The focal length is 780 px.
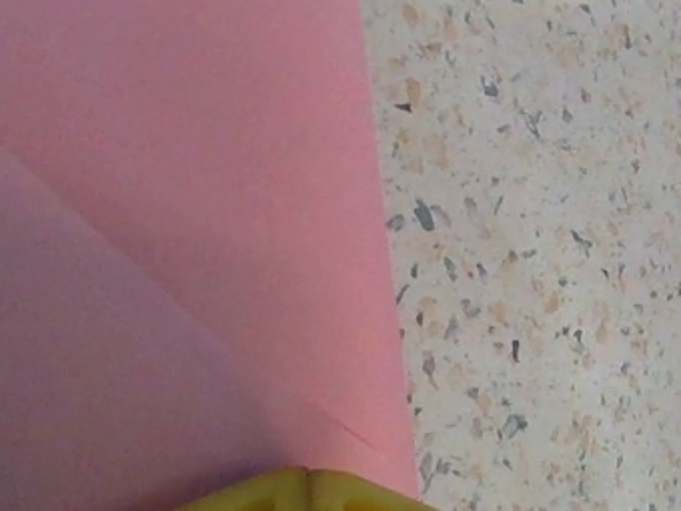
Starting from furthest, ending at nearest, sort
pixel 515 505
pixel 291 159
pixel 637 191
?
1. pixel 637 191
2. pixel 515 505
3. pixel 291 159

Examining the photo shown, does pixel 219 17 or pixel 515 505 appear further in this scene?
pixel 515 505

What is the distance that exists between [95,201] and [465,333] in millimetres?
61

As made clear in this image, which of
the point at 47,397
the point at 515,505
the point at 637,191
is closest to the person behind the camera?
the point at 47,397

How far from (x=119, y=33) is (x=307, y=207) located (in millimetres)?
33

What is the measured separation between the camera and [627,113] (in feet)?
0.501

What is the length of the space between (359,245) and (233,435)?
31 mm

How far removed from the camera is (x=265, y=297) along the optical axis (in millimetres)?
98

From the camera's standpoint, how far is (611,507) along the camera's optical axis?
14.6 centimetres

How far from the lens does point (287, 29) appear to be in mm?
101

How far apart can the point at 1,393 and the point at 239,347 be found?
2.9 cm

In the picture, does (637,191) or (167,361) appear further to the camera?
(637,191)

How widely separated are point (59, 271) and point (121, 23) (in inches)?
1.14

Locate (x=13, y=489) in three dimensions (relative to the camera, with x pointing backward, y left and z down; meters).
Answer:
(-0.077, 0.033, 0.024)

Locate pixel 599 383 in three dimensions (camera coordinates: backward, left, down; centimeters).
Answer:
(-14.4, -4.7, 2.3)

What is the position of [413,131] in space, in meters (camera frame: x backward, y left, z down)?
(-0.114, -0.011, -0.018)

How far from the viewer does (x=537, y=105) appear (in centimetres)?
13.4

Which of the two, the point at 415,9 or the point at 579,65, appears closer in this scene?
the point at 415,9

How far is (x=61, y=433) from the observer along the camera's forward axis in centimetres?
8.1

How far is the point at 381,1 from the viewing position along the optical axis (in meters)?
0.111

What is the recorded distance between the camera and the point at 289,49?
0.333 feet

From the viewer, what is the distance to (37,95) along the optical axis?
0.080 meters

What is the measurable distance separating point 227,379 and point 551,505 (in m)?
0.069
